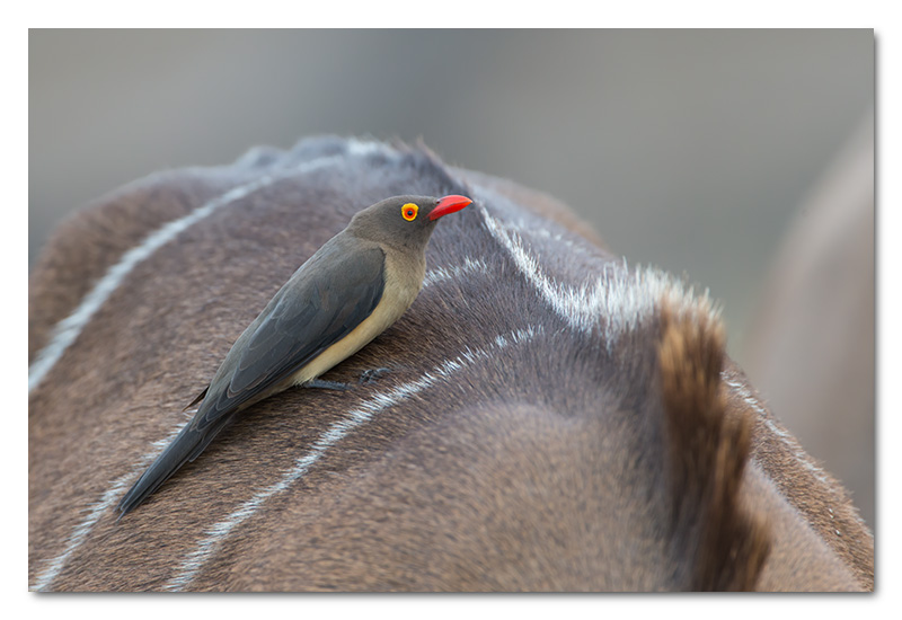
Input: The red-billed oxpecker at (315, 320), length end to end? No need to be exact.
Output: roughly 190 mm
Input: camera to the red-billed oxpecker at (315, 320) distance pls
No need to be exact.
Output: roughly 581 mm
